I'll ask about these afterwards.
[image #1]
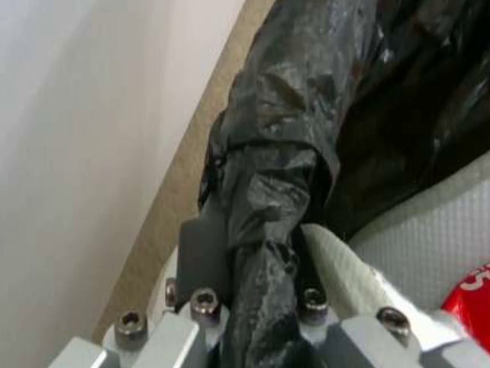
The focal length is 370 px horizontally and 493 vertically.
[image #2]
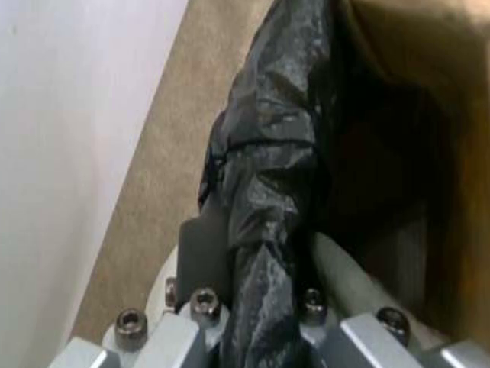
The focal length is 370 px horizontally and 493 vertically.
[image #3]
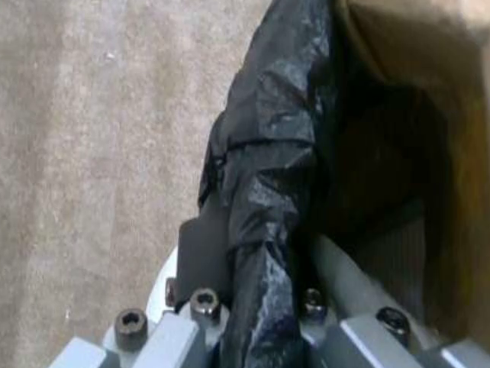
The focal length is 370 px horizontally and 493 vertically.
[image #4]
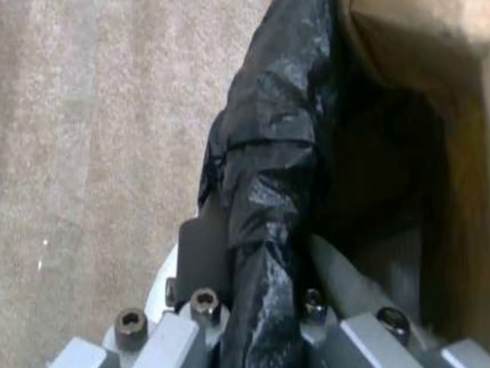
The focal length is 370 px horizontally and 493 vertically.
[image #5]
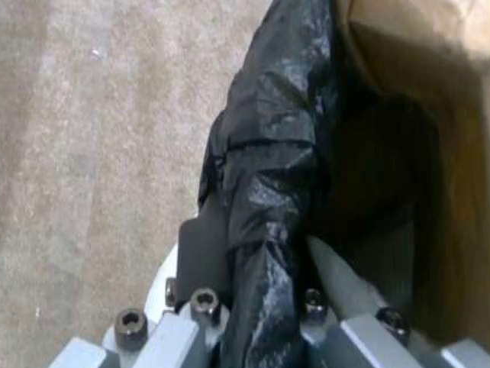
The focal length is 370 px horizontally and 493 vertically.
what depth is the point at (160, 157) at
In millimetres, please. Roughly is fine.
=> About 608 millimeters.
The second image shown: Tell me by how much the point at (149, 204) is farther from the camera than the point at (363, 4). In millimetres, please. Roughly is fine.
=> About 462 millimeters.
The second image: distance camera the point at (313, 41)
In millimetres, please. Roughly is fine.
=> About 115 millimeters.
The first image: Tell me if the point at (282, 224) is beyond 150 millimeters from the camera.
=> No.
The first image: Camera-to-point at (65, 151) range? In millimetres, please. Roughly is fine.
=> About 295 millimeters.
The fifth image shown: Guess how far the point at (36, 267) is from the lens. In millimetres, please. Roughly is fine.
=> About 469 millimeters.
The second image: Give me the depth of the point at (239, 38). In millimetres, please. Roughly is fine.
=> About 802 millimeters.
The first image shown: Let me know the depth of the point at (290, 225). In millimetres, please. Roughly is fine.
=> About 110 millimeters.
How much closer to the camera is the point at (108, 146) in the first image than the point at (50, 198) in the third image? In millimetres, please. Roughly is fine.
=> 163 millimeters.
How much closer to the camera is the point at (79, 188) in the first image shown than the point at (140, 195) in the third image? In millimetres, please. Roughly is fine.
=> 234 millimeters.
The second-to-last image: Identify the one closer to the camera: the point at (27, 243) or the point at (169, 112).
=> The point at (27, 243).
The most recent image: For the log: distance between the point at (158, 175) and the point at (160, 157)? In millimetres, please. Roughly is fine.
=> About 26 millimeters.
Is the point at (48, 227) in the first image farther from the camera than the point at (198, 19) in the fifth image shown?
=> No.
